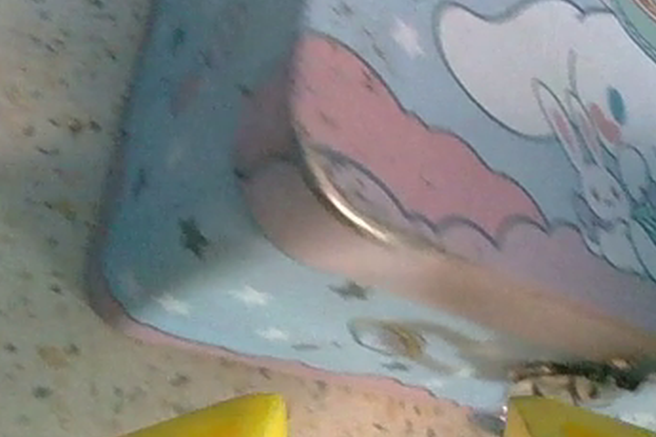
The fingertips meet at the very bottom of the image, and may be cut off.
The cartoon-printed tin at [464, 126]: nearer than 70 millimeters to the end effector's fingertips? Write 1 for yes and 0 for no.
1
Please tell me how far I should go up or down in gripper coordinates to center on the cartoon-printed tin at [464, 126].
28 millimeters up
